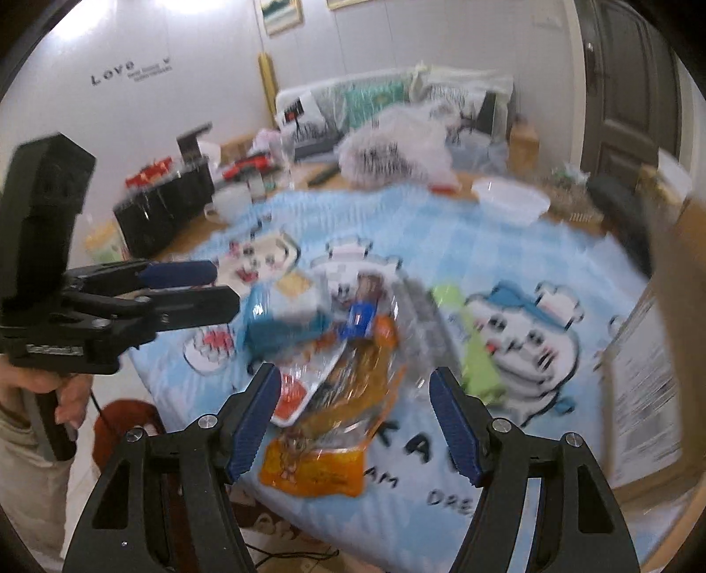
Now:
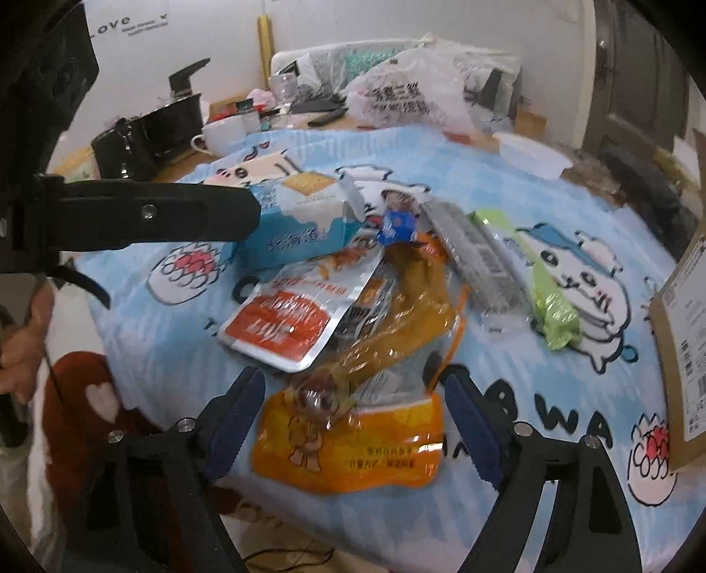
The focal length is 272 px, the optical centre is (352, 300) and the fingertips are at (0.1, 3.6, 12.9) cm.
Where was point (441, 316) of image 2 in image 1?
[379, 391]
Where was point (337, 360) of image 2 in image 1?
[307, 421]
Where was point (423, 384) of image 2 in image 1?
[365, 435]
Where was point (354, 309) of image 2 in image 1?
[324, 384]
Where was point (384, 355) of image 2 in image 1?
[337, 418]
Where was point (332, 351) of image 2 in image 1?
[308, 413]
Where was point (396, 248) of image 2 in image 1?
[355, 341]
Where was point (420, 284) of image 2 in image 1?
[369, 367]
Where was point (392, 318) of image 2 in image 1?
[346, 392]
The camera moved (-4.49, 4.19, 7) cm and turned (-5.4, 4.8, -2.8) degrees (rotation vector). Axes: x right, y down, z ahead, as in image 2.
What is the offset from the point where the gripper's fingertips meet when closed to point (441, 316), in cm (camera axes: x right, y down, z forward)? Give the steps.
In image 1: (379, 391)
Lens distortion: small
Corrected for the turn = (379, 391) rotated by (5.4, -4.8, 2.8) degrees = (352, 364)
Disparity in x = 352 − 441 = -89 px
Pixels from centre = 352 − 352 = 0 px
Depth = (focal length × move right − pixels from centre × move ahead) ÷ disparity = (272 × (-4.49) − 0 × 7) ÷ (-89) = (-1221.28 − 0) ÷ (-89) = -1221.28 ÷ (-89) = 13.7 cm
Right of the camera ≈ 4.7 cm
Down from the camera ≈ 0.8 cm
From the fingertips = (right, down, depth) − fingertips = (4.7, 0.8, 13.7) − (0.1, 3.6, 12.9) = (4.6, -2.8, 0.8) cm
Would closing now pinch that exact spot? no
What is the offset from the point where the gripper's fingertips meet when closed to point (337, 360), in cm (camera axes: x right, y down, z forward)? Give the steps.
In image 1: (307, 421)
Lens distortion: too large to triangulate
Depth by eye ≈ 11.9 cm
Right of the camera = (x − centre x) × depth ÷ focal length = (337 − 352) × 11.9 ÷ 272 = -0.7 cm
Down from the camera = (y − centre y) × depth ÷ focal length = (360 − 300) × 11.9 ÷ 272 = 2.6 cm
From the fingertips = (right, down, depth) − fingertips = (-0.7, 2.6, 11.9) − (0.1, 3.6, 12.9) = (-0.8, -1.0, -1.0) cm
Would closing now pinch that exact spot? maybe
